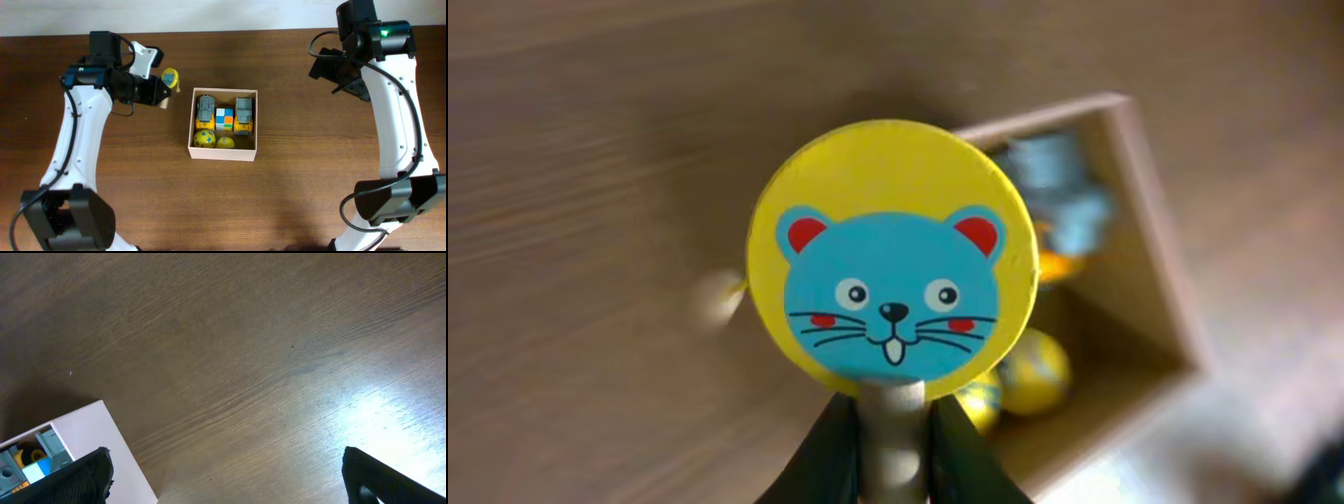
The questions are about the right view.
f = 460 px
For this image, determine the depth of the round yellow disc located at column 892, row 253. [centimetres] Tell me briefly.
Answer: Roughly 7.5 centimeters.
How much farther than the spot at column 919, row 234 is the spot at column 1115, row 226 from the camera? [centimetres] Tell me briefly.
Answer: Around 23.1 centimeters, I think.
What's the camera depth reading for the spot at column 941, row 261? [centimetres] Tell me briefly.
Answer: It's about 7.5 centimeters away.
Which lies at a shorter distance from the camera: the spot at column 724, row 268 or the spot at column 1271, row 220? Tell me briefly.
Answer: the spot at column 724, row 268
